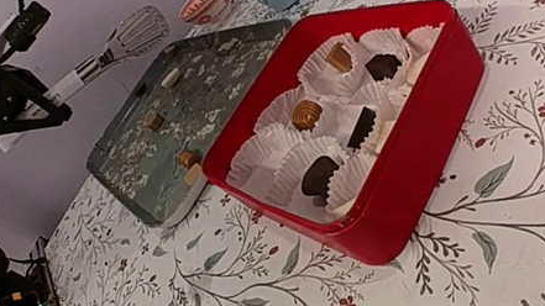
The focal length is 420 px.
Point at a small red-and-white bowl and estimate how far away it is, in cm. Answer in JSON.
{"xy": [207, 4], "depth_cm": 70.7}
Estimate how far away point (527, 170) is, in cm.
22.1
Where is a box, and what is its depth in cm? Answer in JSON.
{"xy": [372, 235], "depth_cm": 23.4}
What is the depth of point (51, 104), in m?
0.40
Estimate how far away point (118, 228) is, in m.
0.54
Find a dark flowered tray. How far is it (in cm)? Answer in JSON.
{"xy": [132, 158], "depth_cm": 63.3}
